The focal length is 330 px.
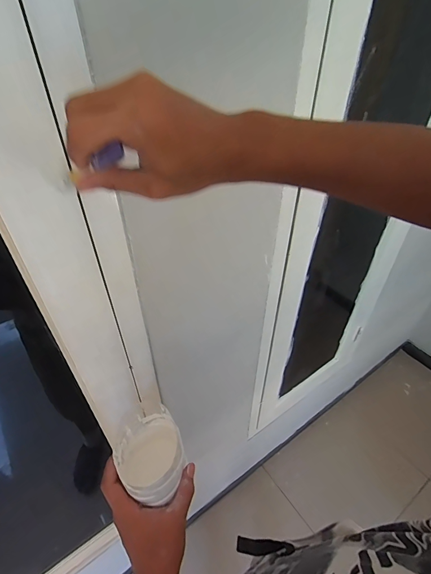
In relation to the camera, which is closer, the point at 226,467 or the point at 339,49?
the point at 339,49

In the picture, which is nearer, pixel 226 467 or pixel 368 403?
pixel 226 467

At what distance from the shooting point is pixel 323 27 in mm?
446

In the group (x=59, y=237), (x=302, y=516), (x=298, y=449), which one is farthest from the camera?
(x=298, y=449)

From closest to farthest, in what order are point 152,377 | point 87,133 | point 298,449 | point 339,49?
point 87,133 < point 339,49 < point 152,377 < point 298,449

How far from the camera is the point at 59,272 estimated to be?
41.1 cm

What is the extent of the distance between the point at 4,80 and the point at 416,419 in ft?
6.86

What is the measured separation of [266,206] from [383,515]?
1.65 metres

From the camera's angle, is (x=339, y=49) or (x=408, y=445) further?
(x=408, y=445)

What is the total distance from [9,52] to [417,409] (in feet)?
6.99

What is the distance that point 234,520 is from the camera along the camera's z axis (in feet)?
5.03

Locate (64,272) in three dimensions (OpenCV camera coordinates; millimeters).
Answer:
(-193, -18, 416)

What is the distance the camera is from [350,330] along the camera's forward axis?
134.9 cm

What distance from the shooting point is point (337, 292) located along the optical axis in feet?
3.58

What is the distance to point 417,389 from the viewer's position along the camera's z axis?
1853mm

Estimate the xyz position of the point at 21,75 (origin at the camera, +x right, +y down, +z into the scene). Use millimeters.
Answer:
(-167, -183, 281)

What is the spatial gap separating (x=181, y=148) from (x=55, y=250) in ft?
0.79

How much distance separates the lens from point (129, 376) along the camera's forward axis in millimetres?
613

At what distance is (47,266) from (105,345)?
181 millimetres

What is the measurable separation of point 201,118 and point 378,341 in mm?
1383

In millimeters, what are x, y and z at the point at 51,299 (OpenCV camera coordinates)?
(-214, 16, 423)

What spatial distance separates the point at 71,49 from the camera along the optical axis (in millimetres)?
295

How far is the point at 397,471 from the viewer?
159.4 cm
